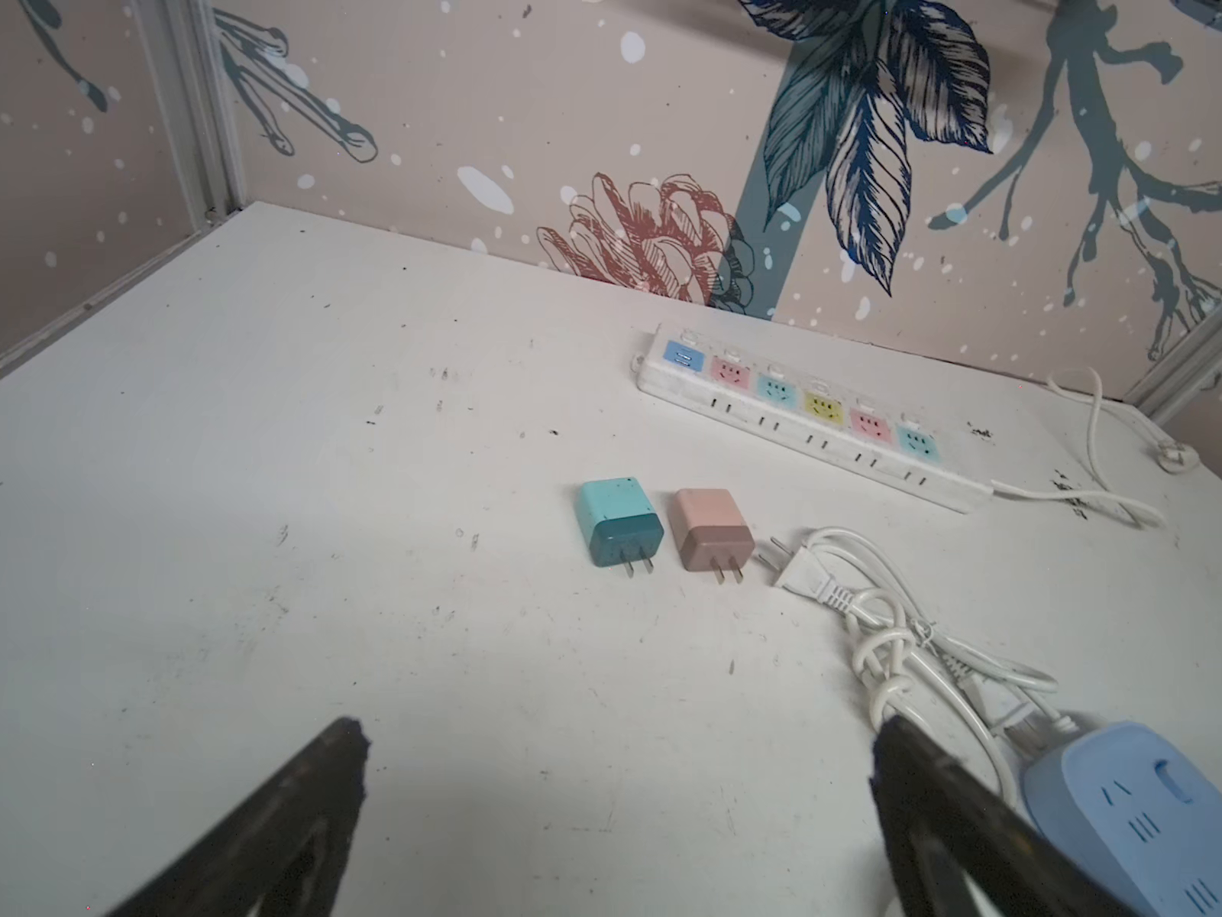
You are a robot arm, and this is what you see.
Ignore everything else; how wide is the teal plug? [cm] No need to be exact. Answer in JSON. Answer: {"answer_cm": 4}
